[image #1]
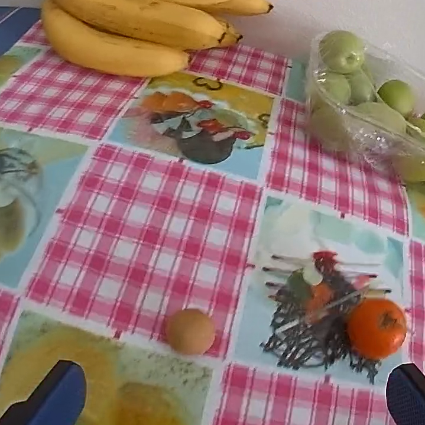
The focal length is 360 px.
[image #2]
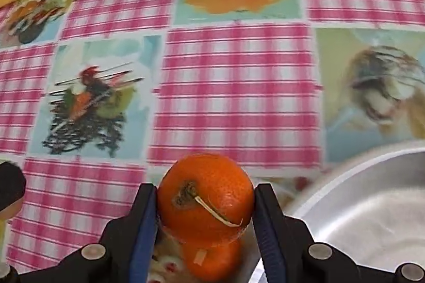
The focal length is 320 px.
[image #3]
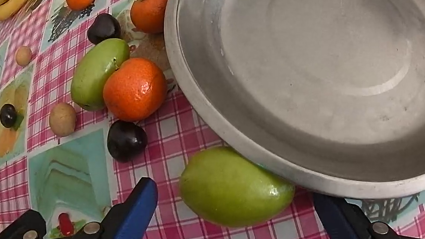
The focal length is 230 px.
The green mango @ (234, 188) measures 4.6 cm across.
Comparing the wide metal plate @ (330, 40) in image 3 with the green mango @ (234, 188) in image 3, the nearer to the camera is the green mango.
